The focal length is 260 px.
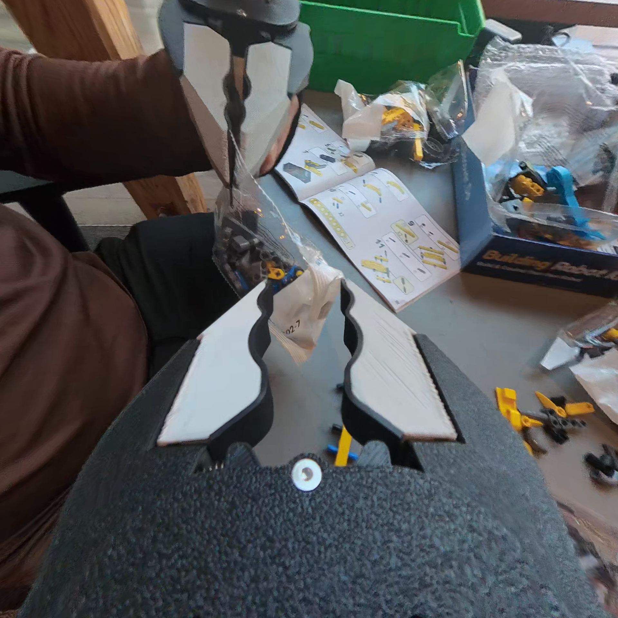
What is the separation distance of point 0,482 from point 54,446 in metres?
0.033

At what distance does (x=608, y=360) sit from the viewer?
22.4 centimetres

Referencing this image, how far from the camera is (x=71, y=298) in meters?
0.261

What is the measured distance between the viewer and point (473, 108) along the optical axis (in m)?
0.336

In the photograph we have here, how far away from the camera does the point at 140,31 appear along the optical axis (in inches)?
80.63

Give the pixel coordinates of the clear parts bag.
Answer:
(254,247)

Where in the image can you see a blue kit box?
(474, 217)

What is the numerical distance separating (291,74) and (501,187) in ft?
0.876

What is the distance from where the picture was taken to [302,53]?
162 mm

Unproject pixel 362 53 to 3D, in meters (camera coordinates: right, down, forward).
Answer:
(0.080, -0.383, 0.389)

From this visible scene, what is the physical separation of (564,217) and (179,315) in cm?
47.5

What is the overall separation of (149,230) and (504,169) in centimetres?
48.6

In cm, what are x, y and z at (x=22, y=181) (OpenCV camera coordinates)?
(-37.5, -16.7, 33.9)

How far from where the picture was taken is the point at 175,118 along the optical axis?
0.270 meters

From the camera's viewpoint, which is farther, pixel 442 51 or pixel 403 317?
pixel 442 51

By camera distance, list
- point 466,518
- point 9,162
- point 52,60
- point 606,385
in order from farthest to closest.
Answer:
point 9,162 > point 52,60 > point 606,385 > point 466,518

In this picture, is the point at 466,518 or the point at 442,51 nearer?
the point at 466,518

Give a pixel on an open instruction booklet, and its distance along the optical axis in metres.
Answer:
(368, 227), 0.310 metres

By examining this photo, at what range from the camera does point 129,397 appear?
0.291 metres

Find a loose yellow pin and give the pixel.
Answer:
[342,446]

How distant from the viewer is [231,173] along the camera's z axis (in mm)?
134
